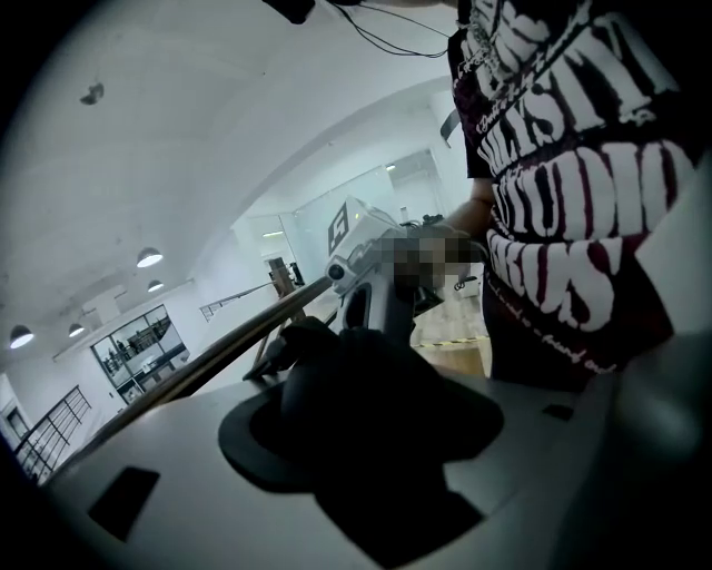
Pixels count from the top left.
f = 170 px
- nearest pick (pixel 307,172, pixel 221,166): Pixel 221,166
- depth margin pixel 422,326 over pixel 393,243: 1.8 meters
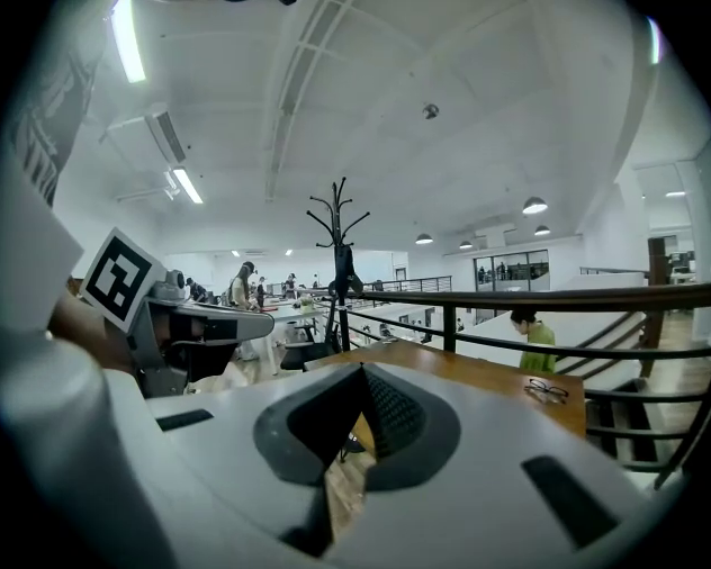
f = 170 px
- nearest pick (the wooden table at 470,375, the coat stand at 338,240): The wooden table
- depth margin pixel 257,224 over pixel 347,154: 1.1 meters
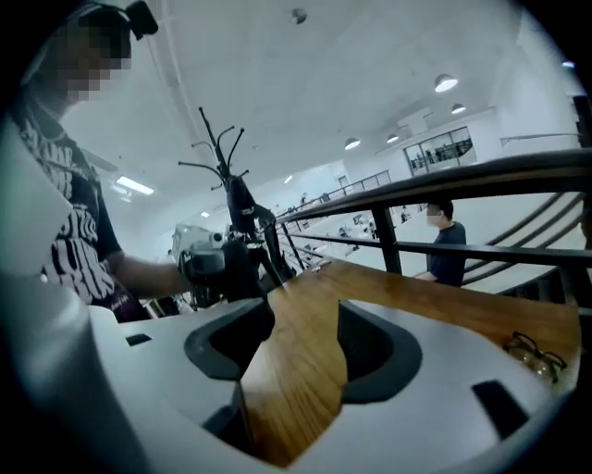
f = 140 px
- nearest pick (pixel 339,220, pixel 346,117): Pixel 346,117
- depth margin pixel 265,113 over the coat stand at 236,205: 2.1 meters
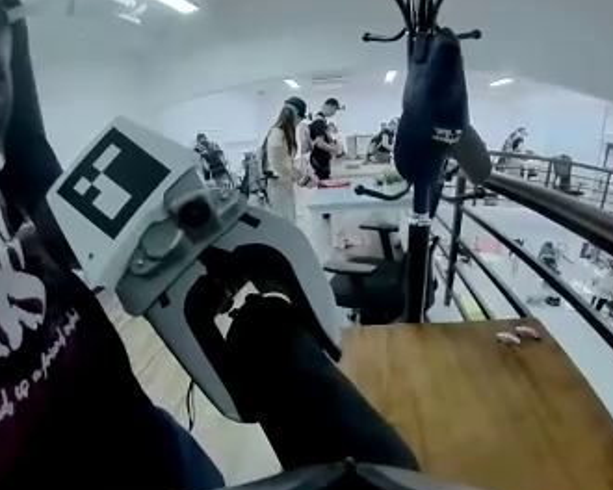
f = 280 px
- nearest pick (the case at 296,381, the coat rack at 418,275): The case
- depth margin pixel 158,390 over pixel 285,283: 1.3 meters
